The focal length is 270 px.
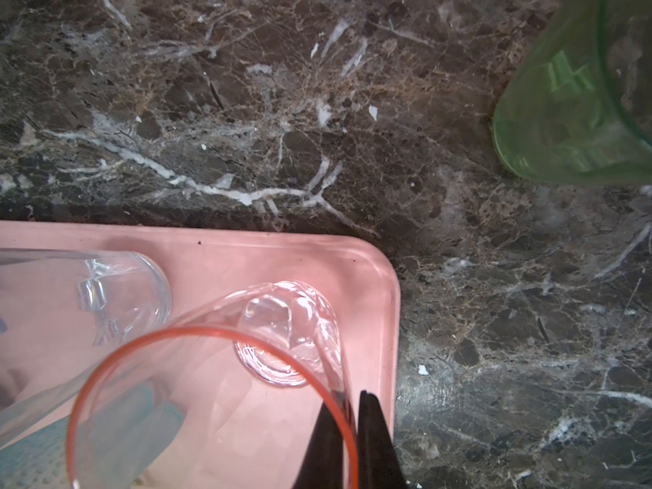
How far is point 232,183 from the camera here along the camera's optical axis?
0.185 meters

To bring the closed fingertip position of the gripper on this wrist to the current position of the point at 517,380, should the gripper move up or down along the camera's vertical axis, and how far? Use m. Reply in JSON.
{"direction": "down", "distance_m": 0.030}

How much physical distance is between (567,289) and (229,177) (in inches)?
8.86

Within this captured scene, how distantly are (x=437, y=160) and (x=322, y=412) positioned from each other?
14.5 cm

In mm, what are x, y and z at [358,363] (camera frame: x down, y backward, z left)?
(74, -177, -22)

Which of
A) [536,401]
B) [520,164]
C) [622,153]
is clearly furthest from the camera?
[536,401]

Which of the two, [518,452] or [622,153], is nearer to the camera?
[622,153]

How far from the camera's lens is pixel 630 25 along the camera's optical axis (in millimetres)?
145

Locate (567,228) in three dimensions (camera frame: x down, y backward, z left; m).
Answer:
(-0.009, -0.157, -0.148)

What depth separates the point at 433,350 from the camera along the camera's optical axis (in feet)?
0.569

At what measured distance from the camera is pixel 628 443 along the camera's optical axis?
159 millimetres

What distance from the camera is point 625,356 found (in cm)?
15.7

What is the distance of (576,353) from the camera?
0.161 metres

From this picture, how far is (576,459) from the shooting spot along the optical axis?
0.165 metres

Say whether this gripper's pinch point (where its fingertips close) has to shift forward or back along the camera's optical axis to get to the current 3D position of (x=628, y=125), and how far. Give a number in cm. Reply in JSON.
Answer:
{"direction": "back", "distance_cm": 2.0}

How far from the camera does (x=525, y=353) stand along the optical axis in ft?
0.542

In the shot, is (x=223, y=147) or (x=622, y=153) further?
(x=223, y=147)

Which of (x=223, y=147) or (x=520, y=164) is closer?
(x=520, y=164)

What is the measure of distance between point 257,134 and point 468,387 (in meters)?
0.206

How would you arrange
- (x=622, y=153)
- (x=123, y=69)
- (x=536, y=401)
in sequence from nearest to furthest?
(x=622, y=153) < (x=536, y=401) < (x=123, y=69)

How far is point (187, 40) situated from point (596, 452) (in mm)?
362

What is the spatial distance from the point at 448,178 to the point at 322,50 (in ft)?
0.348

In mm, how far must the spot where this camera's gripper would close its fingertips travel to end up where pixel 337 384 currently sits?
8

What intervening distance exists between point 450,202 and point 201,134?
16.4 cm

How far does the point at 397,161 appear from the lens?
0.555ft

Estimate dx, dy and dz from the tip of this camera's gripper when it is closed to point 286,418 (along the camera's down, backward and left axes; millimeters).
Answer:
(54, -88, 32)

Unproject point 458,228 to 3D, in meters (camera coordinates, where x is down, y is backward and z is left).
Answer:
(-0.009, -0.166, -0.083)
